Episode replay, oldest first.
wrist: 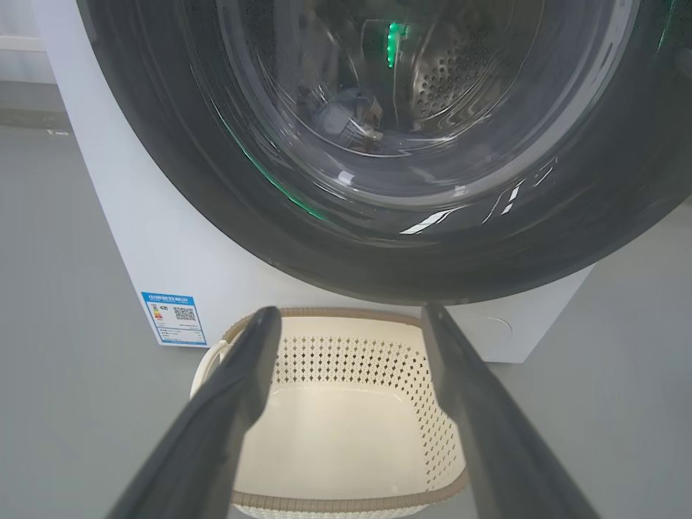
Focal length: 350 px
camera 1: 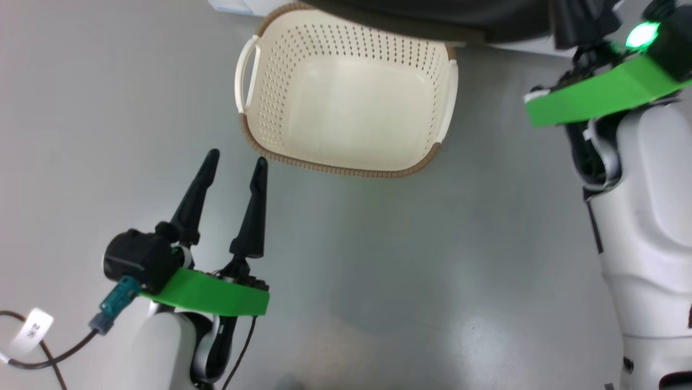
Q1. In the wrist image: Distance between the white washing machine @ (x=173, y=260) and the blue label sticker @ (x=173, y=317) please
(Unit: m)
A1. About 0.113 m

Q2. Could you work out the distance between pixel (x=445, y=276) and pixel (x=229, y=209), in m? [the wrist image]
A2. About 0.229 m

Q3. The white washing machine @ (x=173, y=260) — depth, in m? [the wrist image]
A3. About 0.428 m

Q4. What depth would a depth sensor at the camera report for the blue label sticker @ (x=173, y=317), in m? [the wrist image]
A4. About 0.500 m

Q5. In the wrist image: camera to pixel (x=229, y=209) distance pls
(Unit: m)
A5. About 0.344 m

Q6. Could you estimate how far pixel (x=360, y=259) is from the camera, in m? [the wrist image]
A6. About 0.376 m

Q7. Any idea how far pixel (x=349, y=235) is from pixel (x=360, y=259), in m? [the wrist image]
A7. About 0.029 m

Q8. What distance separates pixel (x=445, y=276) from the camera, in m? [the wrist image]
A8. About 0.371 m

